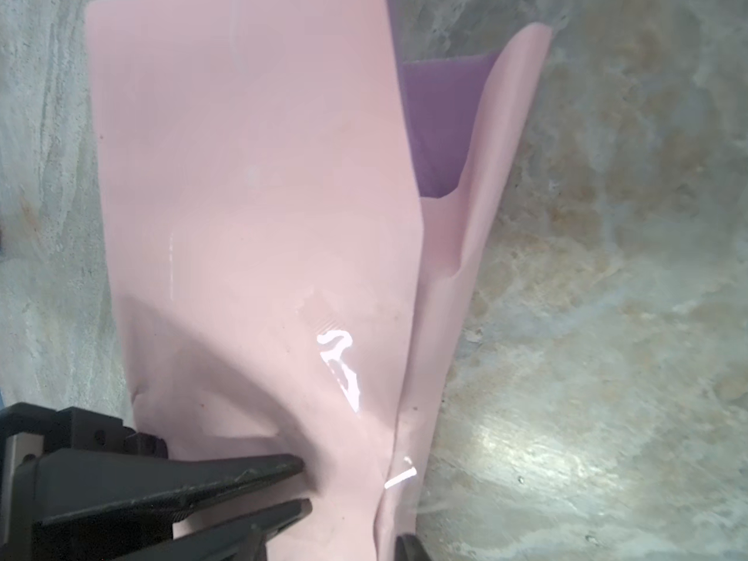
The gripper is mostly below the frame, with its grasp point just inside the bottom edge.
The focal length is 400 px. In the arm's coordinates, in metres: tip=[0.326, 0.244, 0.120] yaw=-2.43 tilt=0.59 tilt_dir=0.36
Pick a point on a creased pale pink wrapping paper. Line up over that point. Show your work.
Creased pale pink wrapping paper: at (292, 278)
Going straight down, the gripper lands at: (404, 471)
Offset right in the picture ≈ -0.033 m
Offset up in the picture ≈ 0.056 m
Picture right, in the arm's axes = (cos(yaw), sin(yaw)) = (cos(-2.43), sin(-2.43)) = (-0.757, -0.653)
Picture up, in the arm's axes = (-sin(yaw), cos(yaw)) = (0.653, -0.757)
Move = offset right · picture right + offset up · picture up = -0.033 · (-0.757, -0.653) + 0.056 · (0.653, -0.757) = (0.062, -0.021) m
Goal = tip + move = (0.326, 0.244) + (0.062, -0.021) = (0.388, 0.223) m
Length of the move = √(0.062² + (-0.021)²) = 0.065 m
Already lined up (within 0.02 m)? 0.065 ≥ 0.02, so no
